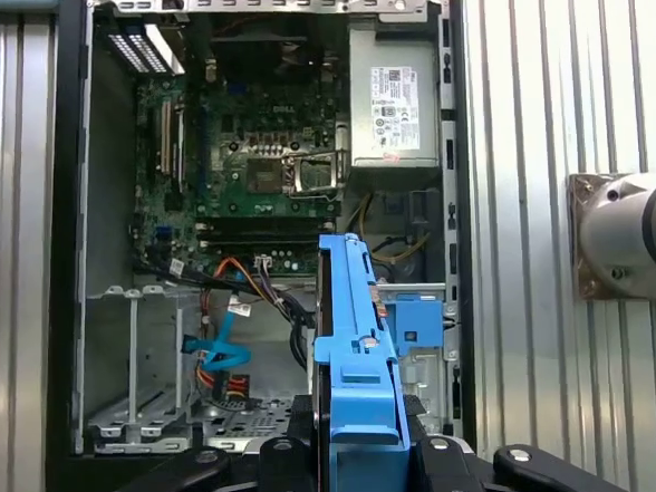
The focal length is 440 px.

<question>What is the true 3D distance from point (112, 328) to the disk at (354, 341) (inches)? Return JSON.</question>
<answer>{"value_in": 15.1}</answer>
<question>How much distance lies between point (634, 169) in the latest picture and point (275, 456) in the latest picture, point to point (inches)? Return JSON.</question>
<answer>{"value_in": 24.9}</answer>
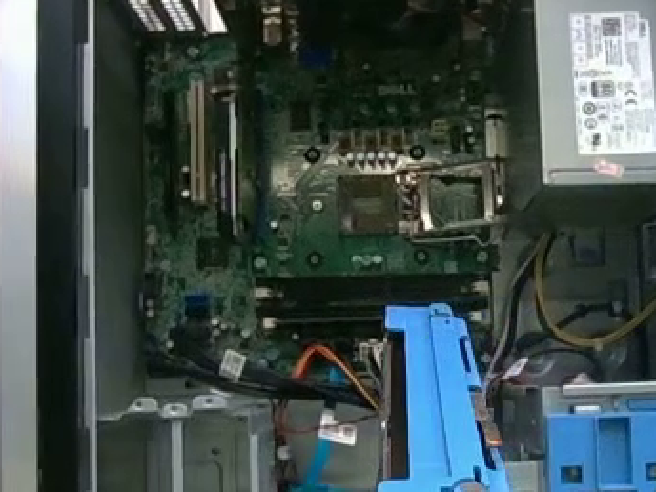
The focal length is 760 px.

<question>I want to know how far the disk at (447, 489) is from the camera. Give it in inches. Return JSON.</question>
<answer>{"value_in": 5.7}</answer>
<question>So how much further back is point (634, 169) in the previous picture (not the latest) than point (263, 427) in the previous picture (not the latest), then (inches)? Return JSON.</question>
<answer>{"value_in": 5.5}</answer>
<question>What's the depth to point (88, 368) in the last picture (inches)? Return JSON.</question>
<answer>{"value_in": 15.1}</answer>
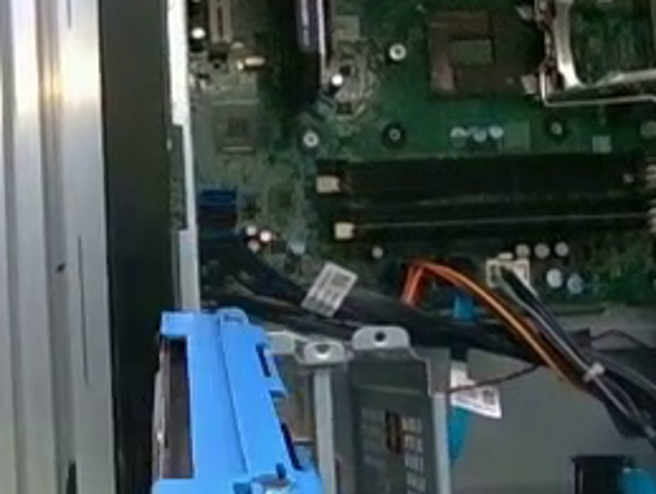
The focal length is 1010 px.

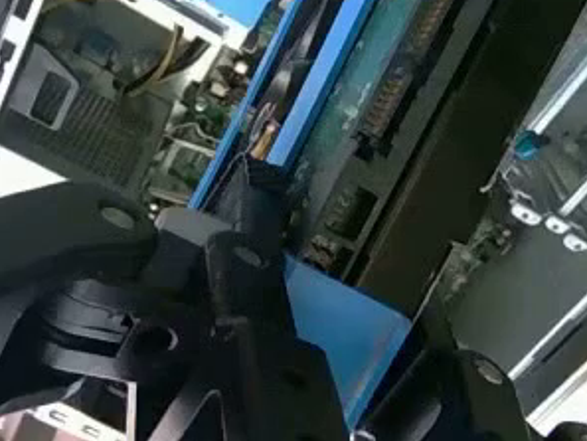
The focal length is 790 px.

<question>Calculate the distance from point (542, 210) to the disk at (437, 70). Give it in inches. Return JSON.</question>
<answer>{"value_in": 11.9}</answer>
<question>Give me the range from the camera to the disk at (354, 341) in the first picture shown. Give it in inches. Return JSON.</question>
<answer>{"value_in": 5.8}</answer>
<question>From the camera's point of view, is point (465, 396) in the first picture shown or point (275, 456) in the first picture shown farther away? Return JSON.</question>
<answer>{"value": "point (465, 396) in the first picture shown"}</answer>
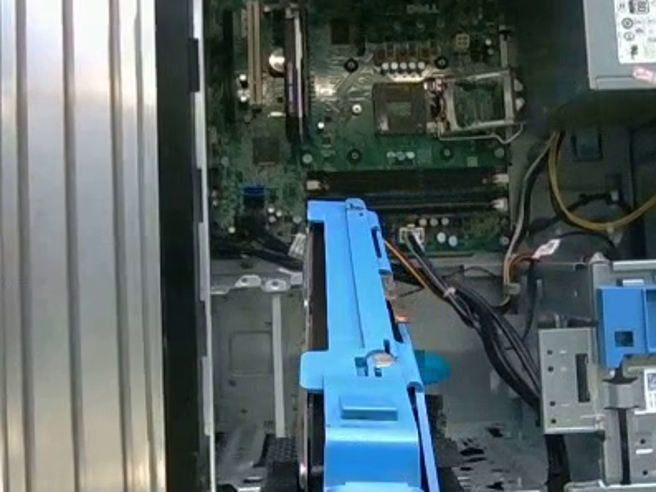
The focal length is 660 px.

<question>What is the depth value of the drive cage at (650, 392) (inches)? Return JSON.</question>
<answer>{"value_in": 15.2}</answer>
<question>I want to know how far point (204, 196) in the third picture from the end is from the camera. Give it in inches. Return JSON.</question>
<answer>{"value_in": 17.4}</answer>
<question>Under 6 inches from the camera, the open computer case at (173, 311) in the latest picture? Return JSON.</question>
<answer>{"value": false}</answer>
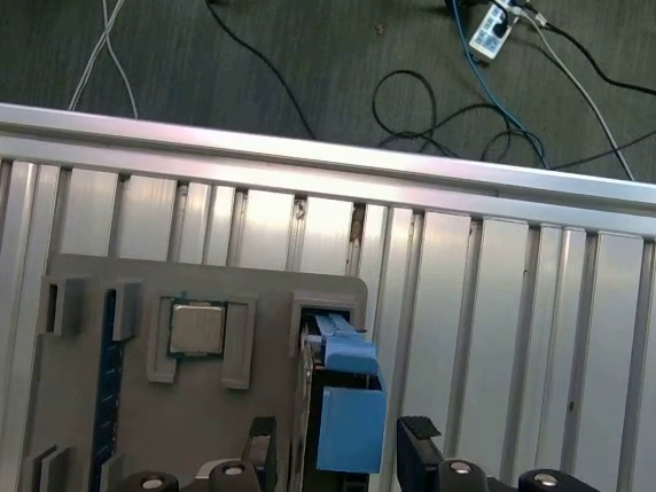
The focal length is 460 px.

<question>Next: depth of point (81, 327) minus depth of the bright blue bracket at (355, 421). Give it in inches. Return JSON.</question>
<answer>{"value_in": 5.6}</answer>
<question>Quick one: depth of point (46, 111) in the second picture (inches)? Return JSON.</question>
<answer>{"value_in": 15.8}</answer>
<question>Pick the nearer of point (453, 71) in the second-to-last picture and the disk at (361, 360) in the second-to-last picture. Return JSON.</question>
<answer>{"value": "disk at (361, 360) in the second-to-last picture"}</answer>
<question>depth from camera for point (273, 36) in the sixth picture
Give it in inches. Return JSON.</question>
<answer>{"value_in": 46.4}</answer>
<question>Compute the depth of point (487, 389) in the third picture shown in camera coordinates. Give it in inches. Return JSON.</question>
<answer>{"value_in": 16.5}</answer>
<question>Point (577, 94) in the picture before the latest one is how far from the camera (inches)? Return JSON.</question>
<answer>{"value_in": 16.2}</answer>
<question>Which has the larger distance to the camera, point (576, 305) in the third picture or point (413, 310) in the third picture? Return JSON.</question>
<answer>{"value": "point (576, 305) in the third picture"}</answer>
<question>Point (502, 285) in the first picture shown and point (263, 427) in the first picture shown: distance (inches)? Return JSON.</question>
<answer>{"value_in": 13.2}</answer>
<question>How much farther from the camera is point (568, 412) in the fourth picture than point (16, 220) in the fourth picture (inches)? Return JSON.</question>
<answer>{"value_in": 23.3}</answer>
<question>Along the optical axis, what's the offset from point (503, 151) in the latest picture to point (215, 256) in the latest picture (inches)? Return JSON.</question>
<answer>{"value_in": -35.1}</answer>
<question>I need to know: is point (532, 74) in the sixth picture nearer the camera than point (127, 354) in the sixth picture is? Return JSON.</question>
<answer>{"value": false}</answer>
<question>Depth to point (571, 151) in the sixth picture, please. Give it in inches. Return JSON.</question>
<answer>{"value_in": 47.4}</answer>
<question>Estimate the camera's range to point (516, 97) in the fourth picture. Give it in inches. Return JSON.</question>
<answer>{"value_in": 5.1}</answer>
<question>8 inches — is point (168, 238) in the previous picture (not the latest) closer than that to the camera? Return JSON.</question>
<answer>{"value": false}</answer>
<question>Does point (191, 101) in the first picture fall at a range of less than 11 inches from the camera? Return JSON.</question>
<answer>{"value": false}</answer>
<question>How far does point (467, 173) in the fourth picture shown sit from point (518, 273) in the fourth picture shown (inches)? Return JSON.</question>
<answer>{"value_in": 16.4}</answer>
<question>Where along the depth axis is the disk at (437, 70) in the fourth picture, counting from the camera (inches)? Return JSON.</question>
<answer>{"value_in": 5.1}</answer>
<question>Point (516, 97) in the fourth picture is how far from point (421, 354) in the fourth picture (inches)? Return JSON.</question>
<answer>{"value_in": 1.7}</answer>
